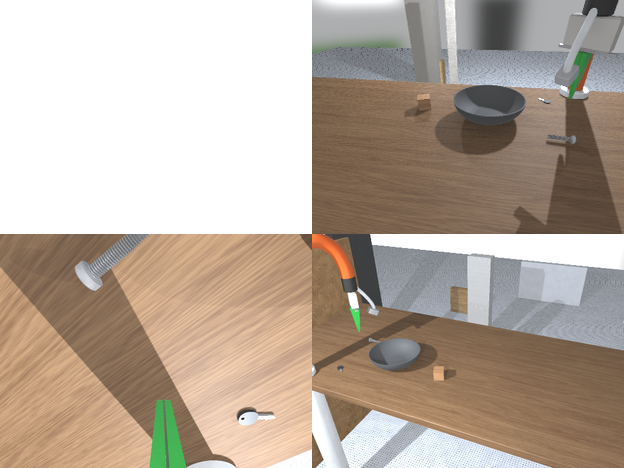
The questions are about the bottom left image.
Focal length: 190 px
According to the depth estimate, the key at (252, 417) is 8 inches from the camera.
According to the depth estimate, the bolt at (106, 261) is 5 inches from the camera.
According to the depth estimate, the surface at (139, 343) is 7 inches from the camera.
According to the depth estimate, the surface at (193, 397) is 8 inches from the camera.
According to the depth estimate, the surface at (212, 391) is 8 inches from the camera.
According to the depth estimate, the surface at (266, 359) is 7 inches from the camera.
